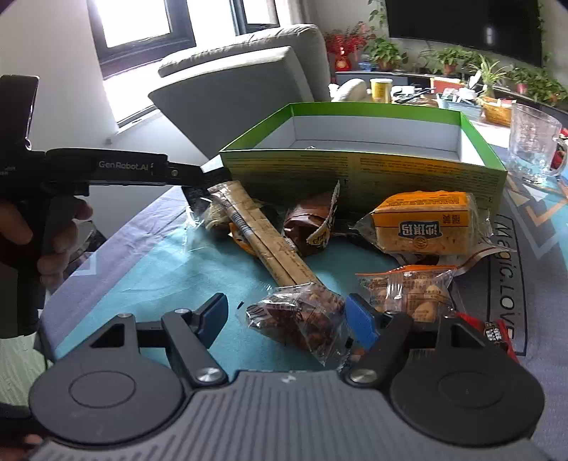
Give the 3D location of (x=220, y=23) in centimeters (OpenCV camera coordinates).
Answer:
(-47.4, -153.6, 140.3)

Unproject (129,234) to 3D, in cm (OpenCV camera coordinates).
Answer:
(-20.4, -0.2, 30.1)

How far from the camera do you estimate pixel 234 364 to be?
15.6cm

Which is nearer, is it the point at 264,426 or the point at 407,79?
the point at 264,426

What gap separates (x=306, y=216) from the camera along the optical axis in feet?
0.712

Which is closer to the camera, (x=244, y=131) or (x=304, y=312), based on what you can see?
(x=304, y=312)

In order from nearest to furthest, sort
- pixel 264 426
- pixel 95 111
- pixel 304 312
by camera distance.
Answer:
1. pixel 264 426
2. pixel 304 312
3. pixel 95 111

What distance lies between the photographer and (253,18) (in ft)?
5.436

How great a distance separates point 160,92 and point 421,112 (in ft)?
2.621

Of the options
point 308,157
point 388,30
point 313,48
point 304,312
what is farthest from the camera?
point 388,30

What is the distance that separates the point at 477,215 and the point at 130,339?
20.1 centimetres

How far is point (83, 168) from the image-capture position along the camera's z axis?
0.123 m

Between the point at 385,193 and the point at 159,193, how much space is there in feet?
4.211

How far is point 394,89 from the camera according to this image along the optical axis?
99.0 cm

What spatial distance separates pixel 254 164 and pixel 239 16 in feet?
6.652

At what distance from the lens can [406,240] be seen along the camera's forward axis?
0.173 m

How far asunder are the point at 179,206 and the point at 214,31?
179.4 cm

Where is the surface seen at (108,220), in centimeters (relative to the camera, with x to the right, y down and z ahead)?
(-81.1, -7.1, 100.4)

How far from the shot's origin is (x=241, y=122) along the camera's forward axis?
799 mm

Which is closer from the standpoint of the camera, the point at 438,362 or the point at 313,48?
the point at 438,362

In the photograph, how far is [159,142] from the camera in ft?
3.839

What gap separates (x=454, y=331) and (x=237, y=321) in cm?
14.7

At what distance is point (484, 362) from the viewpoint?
5.0 cm
